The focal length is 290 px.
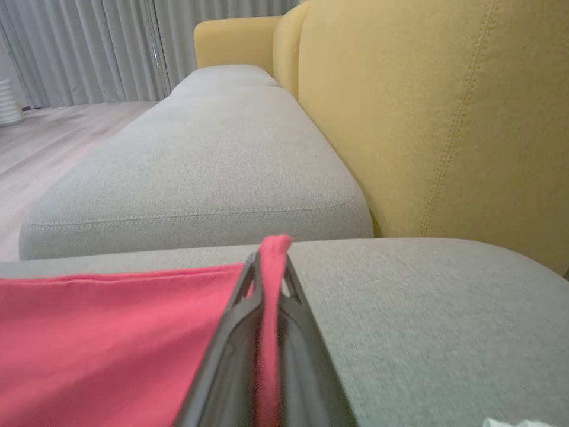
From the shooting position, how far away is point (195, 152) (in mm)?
519

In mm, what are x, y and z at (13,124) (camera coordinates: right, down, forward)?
(-2432, -806, 2462)

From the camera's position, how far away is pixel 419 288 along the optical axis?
23.2cm

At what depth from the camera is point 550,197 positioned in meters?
0.39

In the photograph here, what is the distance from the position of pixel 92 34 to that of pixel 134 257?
11.739 feet

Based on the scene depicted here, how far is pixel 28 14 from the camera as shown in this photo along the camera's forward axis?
2.68 m

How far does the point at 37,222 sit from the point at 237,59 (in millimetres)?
2304

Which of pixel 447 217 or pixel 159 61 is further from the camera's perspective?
pixel 159 61

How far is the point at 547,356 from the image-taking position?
17.9cm

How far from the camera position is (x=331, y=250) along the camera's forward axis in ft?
0.95

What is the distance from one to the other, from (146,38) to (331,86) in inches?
116.77

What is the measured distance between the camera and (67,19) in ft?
9.03

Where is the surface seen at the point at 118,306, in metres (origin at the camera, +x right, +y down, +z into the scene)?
(-0.116, 0.065, 0.192)

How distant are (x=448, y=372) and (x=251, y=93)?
3.433 ft

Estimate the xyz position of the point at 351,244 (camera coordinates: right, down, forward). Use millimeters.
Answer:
(70, 32, 309)

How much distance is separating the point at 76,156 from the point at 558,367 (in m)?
2.07

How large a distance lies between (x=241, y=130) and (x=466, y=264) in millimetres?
511

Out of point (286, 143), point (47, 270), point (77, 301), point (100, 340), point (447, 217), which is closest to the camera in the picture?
point (100, 340)

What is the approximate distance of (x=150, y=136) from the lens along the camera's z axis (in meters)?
0.62

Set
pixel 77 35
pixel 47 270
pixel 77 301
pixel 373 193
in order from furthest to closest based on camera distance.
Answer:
pixel 77 35, pixel 373 193, pixel 47 270, pixel 77 301

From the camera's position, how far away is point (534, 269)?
0.901 feet

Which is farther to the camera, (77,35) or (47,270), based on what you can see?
(77,35)

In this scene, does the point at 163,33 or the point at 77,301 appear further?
the point at 163,33
